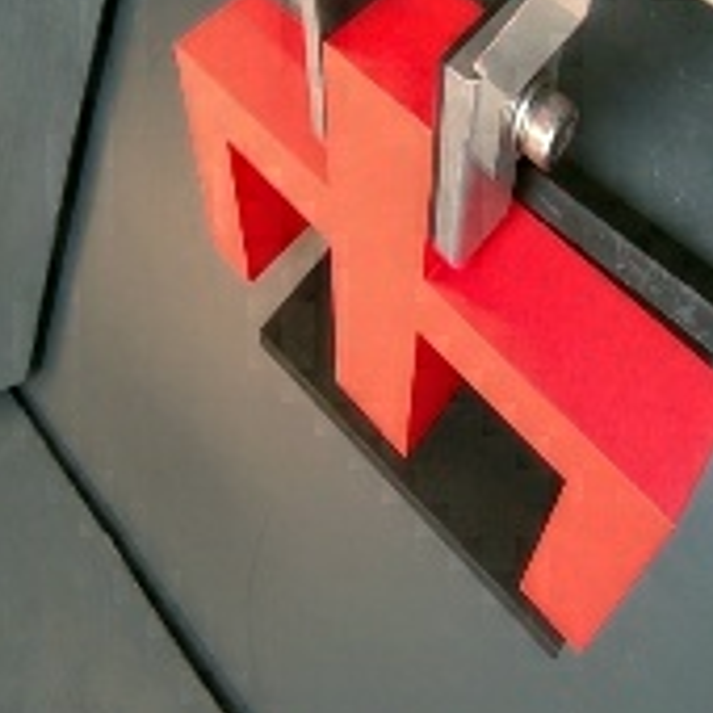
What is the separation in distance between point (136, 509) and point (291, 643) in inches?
3.98

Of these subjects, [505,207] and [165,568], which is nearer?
[505,207]

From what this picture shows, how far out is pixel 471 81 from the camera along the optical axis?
10.6 cm

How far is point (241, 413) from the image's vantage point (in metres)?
0.287

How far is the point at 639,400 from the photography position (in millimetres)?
135

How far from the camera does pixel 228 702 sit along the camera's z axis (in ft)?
1.040

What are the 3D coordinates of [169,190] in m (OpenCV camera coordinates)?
(-0.084, -0.056, 0.293)

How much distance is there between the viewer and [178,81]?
282mm

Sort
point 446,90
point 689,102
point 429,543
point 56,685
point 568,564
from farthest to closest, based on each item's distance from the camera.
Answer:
point 56,685 > point 429,543 > point 689,102 > point 568,564 > point 446,90

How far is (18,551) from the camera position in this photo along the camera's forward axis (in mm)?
342

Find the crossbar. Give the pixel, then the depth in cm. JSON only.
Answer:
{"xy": [622, 396], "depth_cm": 13.6}

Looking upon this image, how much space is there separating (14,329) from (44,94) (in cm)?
9.9

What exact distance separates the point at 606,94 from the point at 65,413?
298mm

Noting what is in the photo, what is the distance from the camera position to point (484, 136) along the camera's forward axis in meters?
0.111

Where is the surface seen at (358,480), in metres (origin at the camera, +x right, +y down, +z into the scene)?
(0.001, 0.036, 0.258)

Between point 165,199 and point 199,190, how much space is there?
2.1 cm

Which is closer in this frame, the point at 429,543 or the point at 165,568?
the point at 429,543

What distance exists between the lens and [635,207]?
190 millimetres
